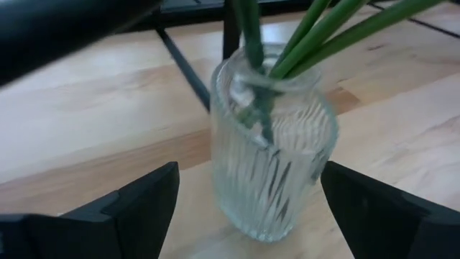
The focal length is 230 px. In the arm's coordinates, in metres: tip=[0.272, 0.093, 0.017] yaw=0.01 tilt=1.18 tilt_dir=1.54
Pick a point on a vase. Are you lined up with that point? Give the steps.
Vase: pixel (267, 169)
Where the gripper would land if it went straight down: (252, 172)
Gap right in the picture ~ 0.004 m
Gap up in the picture ~ -0.006 m
Picture right, in the arm's axes = (cos(yaw), sin(yaw)) = (cos(0.01), sin(0.01)) = (1.000, 0.010)
Picture up, in the arm's axes = (-sin(yaw), cos(yaw)) = (-0.010, 1.000)
Move = gap right * picture right + gap up * picture up = 0.004 * (1.000, 0.010) + (-0.006) * (-0.010, 1.000) = (0.004, -0.006) m
Target = tip + move = (0.272, 0.093) + (0.004, -0.006) = (0.276, 0.087) m
Length of the move = sqrt(0.004**2 + (-0.006)**2) = 0.007 m
Lined up (within 0.02 m)? 0.007 < 0.02, so yes
